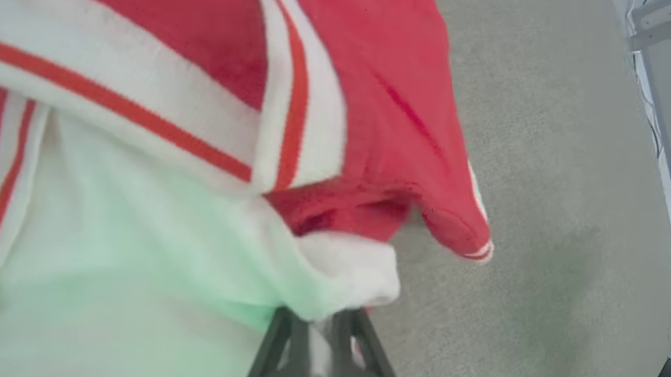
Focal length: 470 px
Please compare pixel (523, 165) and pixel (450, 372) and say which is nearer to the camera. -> Pixel (450, 372).
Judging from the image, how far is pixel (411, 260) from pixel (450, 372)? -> About 7.0 cm.
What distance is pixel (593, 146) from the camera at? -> About 47.1 cm.
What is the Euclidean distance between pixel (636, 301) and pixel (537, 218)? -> About 21.3 cm.
